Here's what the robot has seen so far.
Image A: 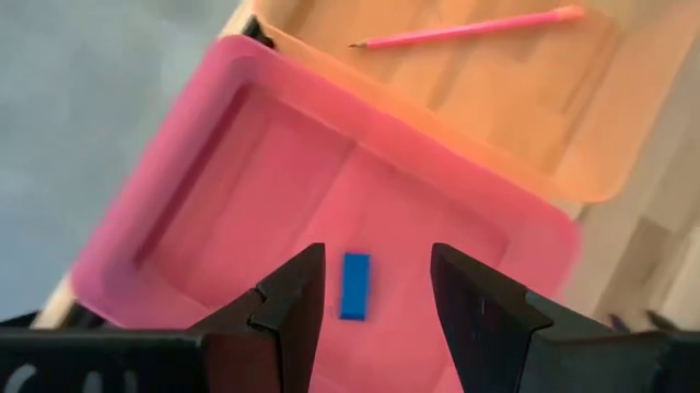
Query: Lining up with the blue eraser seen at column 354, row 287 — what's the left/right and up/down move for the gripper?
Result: left by 9 mm, then down by 93 mm
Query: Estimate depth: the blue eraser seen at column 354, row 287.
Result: 259 mm
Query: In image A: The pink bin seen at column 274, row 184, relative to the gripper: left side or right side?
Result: left
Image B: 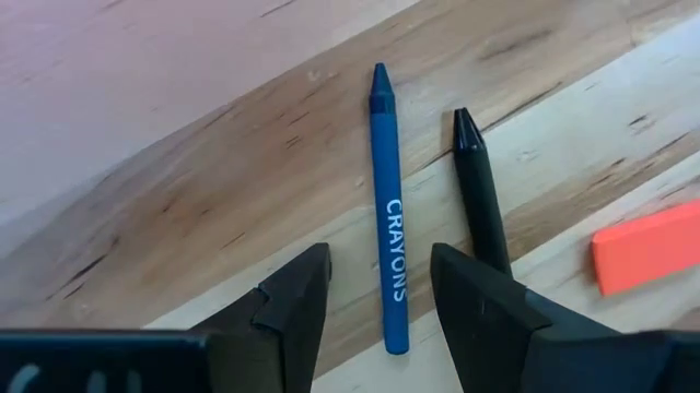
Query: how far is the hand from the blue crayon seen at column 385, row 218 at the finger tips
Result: 13 mm
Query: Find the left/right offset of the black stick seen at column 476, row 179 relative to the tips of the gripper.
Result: right by 28 mm
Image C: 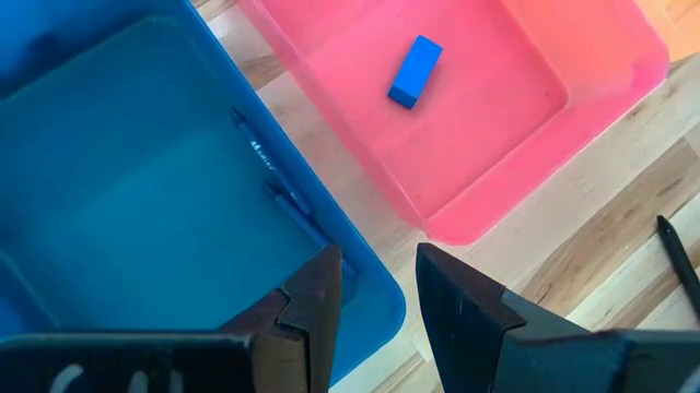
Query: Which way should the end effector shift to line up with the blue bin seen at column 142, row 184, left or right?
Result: left
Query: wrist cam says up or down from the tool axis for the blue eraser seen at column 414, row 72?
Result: up
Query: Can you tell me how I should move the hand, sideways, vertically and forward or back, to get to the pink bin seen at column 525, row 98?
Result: right by 121 mm, then up by 36 mm, then forward by 183 mm
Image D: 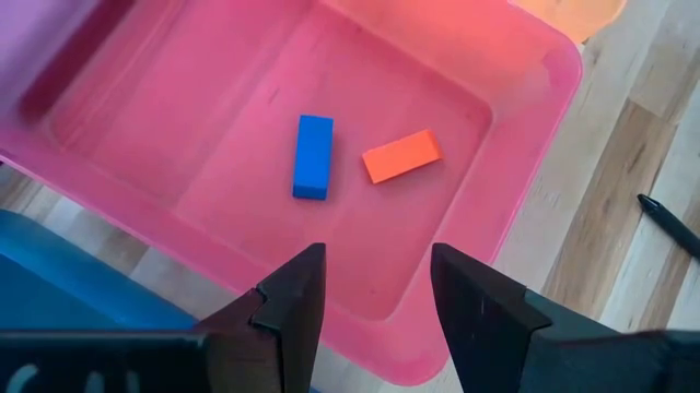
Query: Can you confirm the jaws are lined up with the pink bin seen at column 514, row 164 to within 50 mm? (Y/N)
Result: N
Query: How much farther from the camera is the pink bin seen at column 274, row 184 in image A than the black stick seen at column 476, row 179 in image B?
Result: 166 mm
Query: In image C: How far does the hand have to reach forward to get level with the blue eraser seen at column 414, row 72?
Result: 166 mm
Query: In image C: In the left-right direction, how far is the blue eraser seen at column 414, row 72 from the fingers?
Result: right by 33 mm
